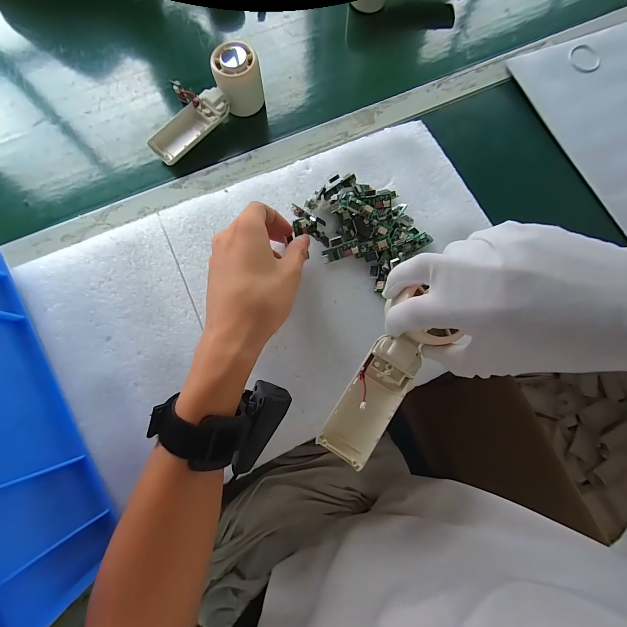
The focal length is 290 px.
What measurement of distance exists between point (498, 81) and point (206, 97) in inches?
15.49

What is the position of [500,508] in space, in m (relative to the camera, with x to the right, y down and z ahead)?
(0.173, 0.181, 0.273)

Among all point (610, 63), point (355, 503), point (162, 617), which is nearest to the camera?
point (162, 617)

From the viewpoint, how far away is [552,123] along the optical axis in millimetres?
402

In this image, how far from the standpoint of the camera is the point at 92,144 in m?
0.382

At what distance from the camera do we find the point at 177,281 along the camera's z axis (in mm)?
298

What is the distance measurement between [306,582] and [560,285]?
314 millimetres

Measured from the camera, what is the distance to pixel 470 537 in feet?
0.871

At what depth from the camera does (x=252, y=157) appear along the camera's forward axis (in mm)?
374

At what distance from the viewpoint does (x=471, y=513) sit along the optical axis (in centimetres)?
28.3

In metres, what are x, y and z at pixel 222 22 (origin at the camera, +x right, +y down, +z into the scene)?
(-0.151, -0.485, 0.491)

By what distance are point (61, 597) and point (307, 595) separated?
0.591ft

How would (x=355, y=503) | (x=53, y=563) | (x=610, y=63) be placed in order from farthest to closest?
(x=610, y=63), (x=355, y=503), (x=53, y=563)

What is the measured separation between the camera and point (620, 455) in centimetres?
61.1

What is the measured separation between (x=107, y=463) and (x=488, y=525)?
0.347m

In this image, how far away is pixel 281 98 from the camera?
406 mm

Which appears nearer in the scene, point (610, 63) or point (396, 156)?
point (396, 156)

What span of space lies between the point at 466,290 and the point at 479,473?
1.438 feet

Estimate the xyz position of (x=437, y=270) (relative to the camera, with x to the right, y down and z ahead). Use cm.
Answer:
(7.9, -2.8, 18.8)

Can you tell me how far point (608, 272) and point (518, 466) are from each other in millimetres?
388

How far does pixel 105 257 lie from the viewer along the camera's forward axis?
0.997 ft

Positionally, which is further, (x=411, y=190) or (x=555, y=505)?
(x=555, y=505)

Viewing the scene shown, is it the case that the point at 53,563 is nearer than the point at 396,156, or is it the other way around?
the point at 53,563
